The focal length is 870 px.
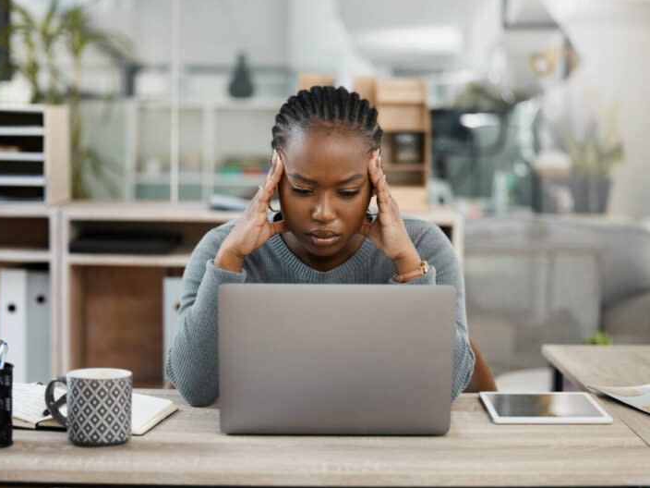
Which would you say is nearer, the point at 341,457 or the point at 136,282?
the point at 341,457

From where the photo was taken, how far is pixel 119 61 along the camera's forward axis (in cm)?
415

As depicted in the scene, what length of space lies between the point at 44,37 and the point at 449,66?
1.91 metres

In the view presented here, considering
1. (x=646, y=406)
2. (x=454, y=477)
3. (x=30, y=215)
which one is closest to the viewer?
(x=454, y=477)

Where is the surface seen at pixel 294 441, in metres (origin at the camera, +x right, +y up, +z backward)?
(-0.04, -0.28, -1.24)

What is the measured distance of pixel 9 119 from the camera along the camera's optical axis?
141 inches

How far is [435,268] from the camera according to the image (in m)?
1.63

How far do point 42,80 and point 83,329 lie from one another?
132cm

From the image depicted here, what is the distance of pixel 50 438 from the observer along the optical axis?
1.27 meters

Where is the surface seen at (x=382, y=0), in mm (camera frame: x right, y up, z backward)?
(271, 1144, -4083)

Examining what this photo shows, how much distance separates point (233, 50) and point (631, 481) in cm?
334

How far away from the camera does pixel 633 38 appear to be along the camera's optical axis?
13.1 ft

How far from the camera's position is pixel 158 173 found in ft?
13.7

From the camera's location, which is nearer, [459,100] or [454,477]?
[454,477]

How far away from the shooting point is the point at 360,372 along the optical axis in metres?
1.22

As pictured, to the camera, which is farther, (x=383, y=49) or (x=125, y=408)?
(x=383, y=49)

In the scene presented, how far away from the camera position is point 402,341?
1.22m

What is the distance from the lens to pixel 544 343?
13.4ft

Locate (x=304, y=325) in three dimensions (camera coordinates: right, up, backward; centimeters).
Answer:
(-3, -11, -121)

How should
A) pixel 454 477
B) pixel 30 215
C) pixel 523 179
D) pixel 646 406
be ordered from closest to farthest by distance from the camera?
pixel 454 477 → pixel 646 406 → pixel 30 215 → pixel 523 179

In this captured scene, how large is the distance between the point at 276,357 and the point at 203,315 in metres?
0.36

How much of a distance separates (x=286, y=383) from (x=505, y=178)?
2924mm

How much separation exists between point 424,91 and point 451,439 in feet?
7.52
